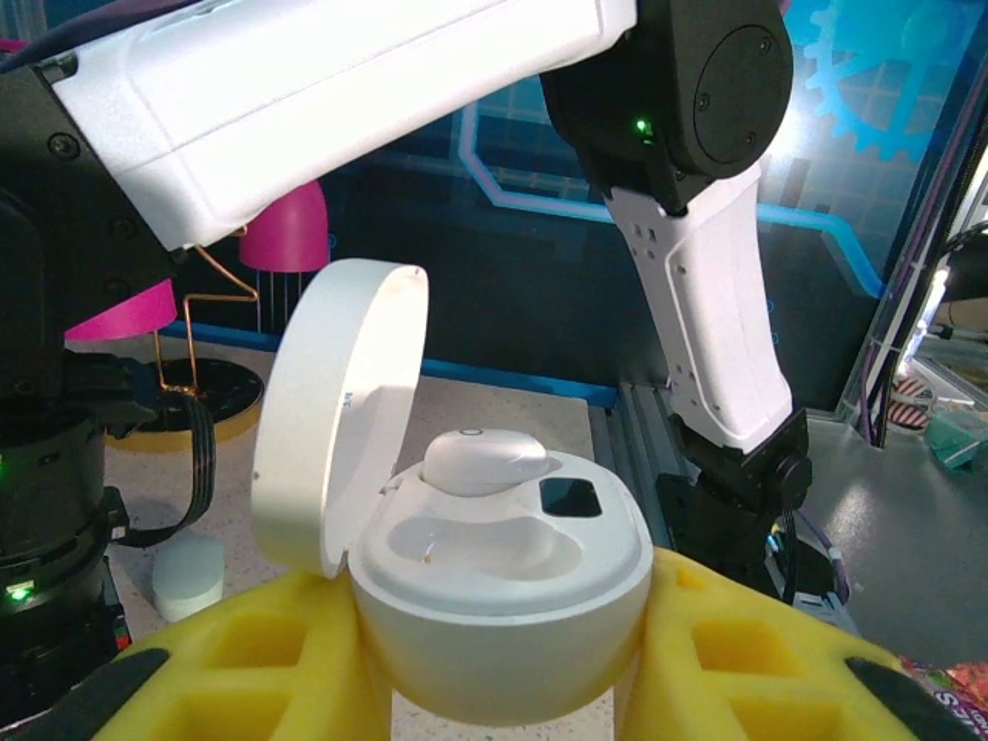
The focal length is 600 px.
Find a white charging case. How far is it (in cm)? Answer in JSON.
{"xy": [510, 610], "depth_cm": 6.2}
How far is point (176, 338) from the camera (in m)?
0.722
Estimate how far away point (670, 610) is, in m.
0.068
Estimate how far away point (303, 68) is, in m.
0.174
